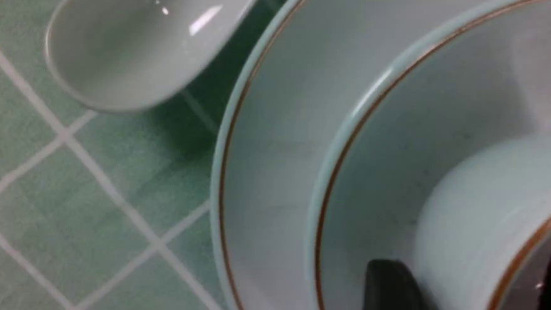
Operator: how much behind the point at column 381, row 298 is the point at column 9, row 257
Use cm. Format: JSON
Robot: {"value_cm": 9.4}
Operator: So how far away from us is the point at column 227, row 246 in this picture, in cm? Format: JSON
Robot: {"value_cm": 16.8}
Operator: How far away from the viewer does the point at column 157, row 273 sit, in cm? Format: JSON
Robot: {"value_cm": 18.9}
